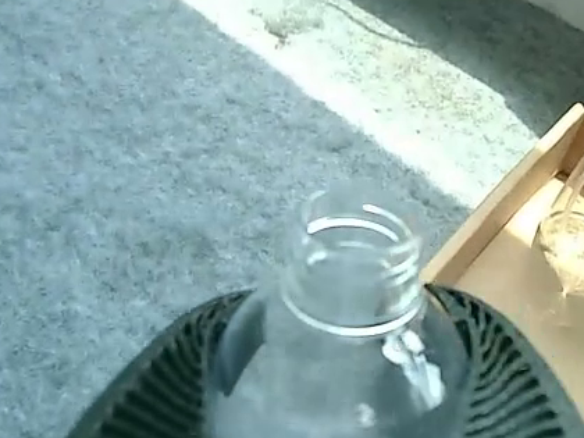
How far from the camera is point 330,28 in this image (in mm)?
366

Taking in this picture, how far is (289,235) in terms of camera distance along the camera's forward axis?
26.5 cm

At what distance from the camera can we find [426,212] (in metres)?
0.282

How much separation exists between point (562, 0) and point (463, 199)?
20.8 centimetres

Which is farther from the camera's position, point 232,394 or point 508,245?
point 508,245

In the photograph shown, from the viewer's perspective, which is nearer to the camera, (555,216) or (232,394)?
(232,394)

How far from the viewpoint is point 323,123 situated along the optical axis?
31.3 centimetres

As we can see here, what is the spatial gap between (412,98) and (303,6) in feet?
0.317

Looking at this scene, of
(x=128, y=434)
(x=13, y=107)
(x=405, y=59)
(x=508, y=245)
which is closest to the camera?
(x=128, y=434)

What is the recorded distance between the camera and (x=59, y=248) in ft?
0.820

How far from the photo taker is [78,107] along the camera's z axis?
29.9cm

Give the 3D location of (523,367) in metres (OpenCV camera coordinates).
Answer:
(0.035, 0.023, 0.093)

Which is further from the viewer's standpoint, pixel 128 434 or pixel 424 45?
pixel 424 45

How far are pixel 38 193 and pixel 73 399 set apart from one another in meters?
0.090

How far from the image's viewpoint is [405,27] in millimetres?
378

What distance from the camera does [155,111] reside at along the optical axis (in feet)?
0.994

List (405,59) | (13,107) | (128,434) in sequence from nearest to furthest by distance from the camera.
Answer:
(128,434) < (13,107) < (405,59)

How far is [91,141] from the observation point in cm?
28.6

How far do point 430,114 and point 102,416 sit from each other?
0.895ft

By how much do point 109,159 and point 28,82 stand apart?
0.062 metres

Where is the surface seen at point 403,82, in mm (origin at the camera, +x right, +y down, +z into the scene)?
(62, -76, 342)

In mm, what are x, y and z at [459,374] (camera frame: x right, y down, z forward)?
(27, 25, 102)
